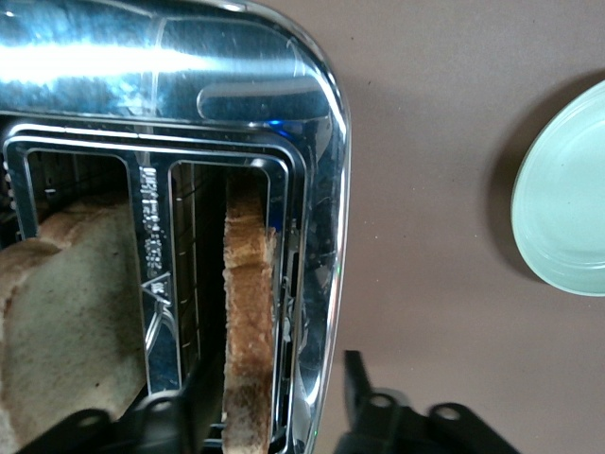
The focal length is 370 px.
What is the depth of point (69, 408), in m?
0.14
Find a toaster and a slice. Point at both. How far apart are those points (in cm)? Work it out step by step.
Toaster: at (147, 98), depth ≈ 12.1 cm
Slice: at (249, 246), depth ≈ 13.5 cm
Gap across the image ≈ 5.9 cm
Depth gap = 13.5 − 12.1 = 1.4 cm
Straight-line distance = √(gap across the image² + depth gap²) = √(5.9² + 1.4²) = 6.1 cm
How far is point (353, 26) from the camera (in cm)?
27.9
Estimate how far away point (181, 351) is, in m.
0.17
